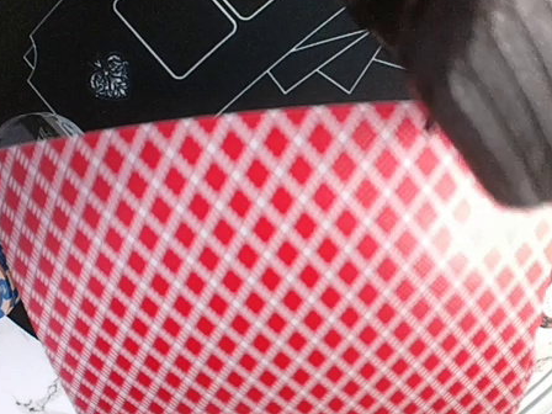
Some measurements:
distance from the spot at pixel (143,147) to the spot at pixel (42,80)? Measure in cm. Straight line: 15.5 centimeters.
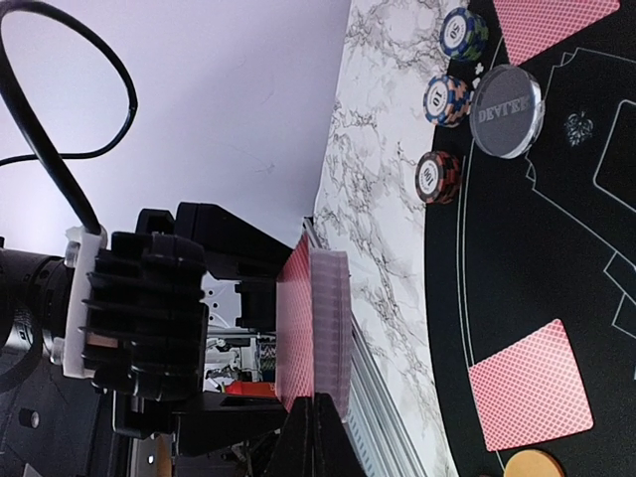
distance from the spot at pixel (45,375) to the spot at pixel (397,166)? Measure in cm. Straight line: 479.9 centimeters.
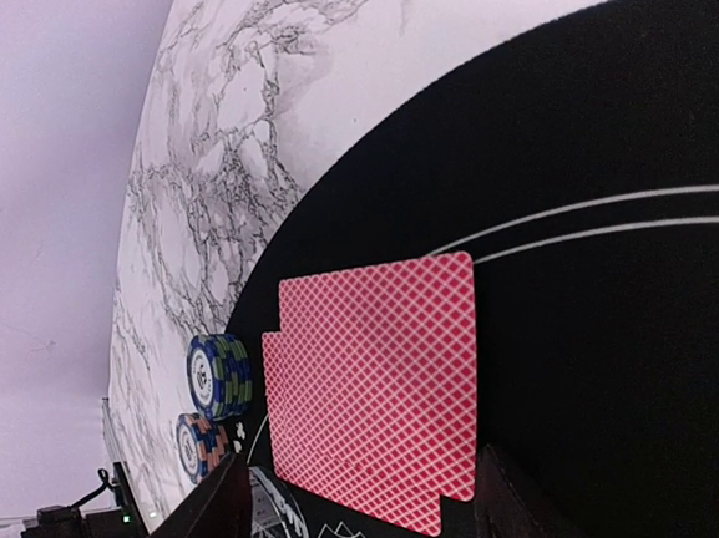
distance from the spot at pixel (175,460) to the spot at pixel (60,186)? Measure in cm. Straight line: 34.8 centimeters.
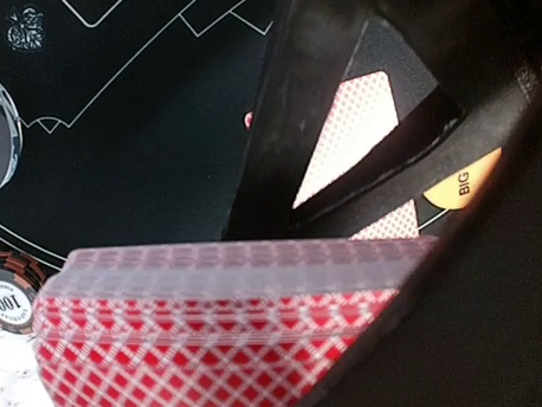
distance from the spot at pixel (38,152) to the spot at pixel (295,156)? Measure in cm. Straight line: 13.2 centimeters.
